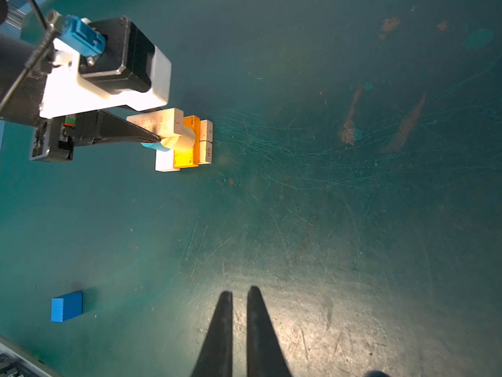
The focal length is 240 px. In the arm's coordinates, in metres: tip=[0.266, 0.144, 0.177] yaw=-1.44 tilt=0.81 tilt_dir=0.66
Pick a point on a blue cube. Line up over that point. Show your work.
Blue cube: pixel (66, 305)
Going straight down, the gripper lands at: (310, 250)
Error right in the picture ≈ -0.352 m
Error up in the picture ≈ -0.088 m
Picture right, in the arm's axes = (cos(yaw), sin(yaw)) = (cos(-1.44), sin(-1.44)) = (0.130, -0.991)
Picture up, in the arm's axes = (-sin(yaw), cos(yaw)) = (0.991, 0.130)
Move = error right × picture right + error up × picture up = -0.352 × (0.130, -0.991) + (-0.088) × (0.991, 0.130) = (-0.133, 0.337) m
New position = tip + move = (0.266, 0.144) + (-0.133, 0.337) = (0.133, 0.481) m
Length of the move = √((-0.133)² + 0.337²) = 0.362 m
Already lined up (within 0.02 m)? 0.362 ≥ 0.02, so no
